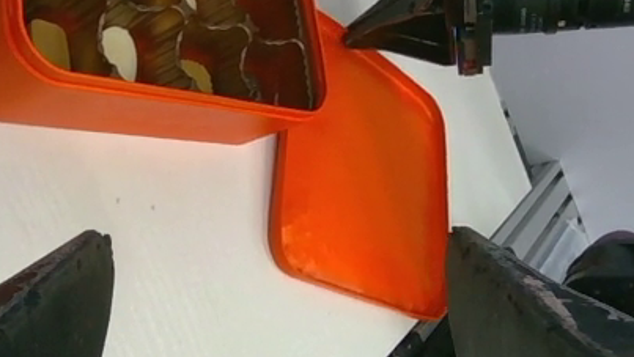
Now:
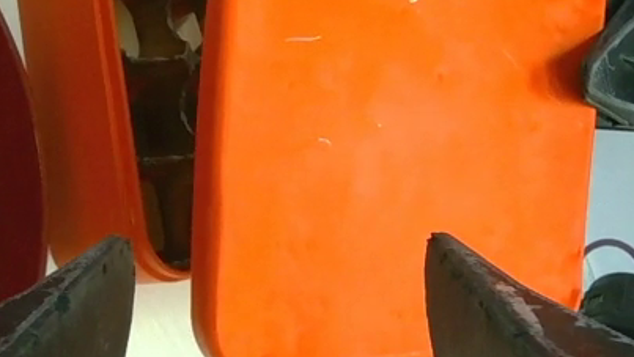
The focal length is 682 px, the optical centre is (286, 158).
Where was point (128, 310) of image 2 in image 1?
on the gripper
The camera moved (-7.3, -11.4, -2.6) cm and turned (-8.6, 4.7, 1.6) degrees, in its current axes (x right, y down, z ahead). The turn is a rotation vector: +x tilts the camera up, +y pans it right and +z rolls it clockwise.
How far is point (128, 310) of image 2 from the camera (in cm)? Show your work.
In image 1: it moves with the camera, so can't triangulate
Estimated depth ≈ 14.0 cm
